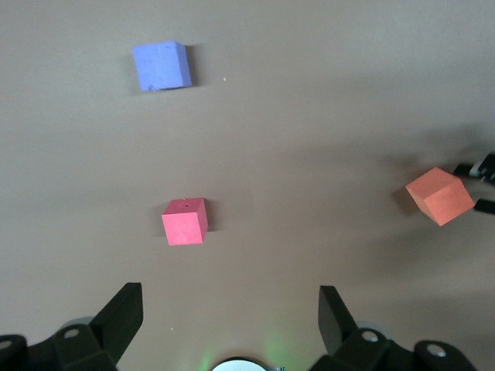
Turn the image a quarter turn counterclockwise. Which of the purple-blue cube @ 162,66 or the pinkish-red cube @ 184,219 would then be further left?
The purple-blue cube.
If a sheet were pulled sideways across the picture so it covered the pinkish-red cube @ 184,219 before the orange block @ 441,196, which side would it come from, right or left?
Left.
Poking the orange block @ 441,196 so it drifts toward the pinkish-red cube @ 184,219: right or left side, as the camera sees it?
Right.
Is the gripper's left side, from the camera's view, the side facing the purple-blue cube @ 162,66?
Yes.
